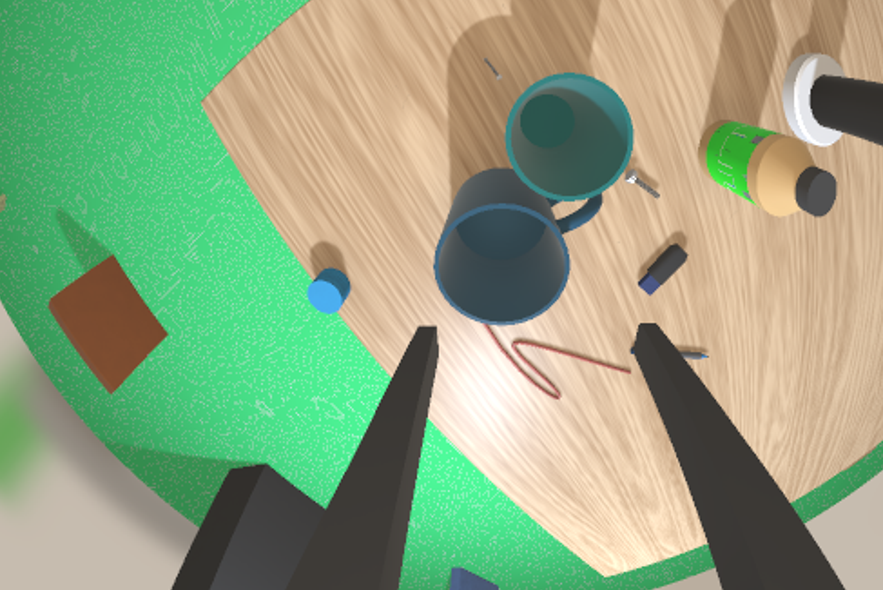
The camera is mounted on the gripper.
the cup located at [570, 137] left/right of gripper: Right
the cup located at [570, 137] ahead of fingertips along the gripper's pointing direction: 19.9 cm
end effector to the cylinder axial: 18.3 cm
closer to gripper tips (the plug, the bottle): The bottle
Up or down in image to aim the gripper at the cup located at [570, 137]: Up
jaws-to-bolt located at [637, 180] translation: Right: 10.3 cm, then up: 1.0 cm, then forward: 19.7 cm
